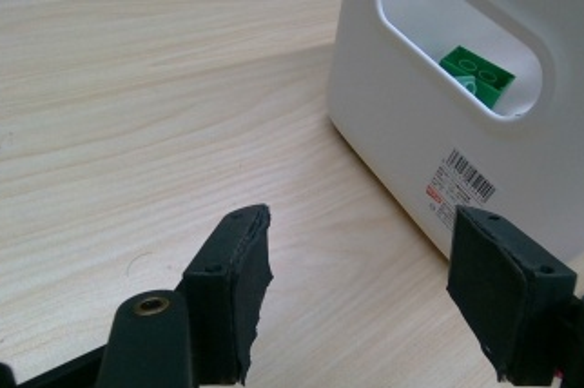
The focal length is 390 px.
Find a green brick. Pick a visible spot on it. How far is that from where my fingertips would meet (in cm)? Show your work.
Where the fingertips would meet: pixel (364, 240), depth: about 11.2 cm
Green brick: pixel (476, 73), depth: about 27.6 cm
Ahead = object depth - fingertip depth = 27.6 - 11.2 = 16.4 cm
Right of the fingertips: about 9.5 cm
Down from the fingertips: about -10.8 cm
Total distance = sqrt(ahead^2 + right^2 + down^2) = sqrt(16.4^2 + 9.5^2 + (-10.8)^2) = 21.8 cm
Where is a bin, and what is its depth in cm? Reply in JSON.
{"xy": [579, 136], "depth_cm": 12.0}
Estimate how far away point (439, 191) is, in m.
0.178
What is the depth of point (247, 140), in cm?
23.3
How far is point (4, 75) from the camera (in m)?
0.229
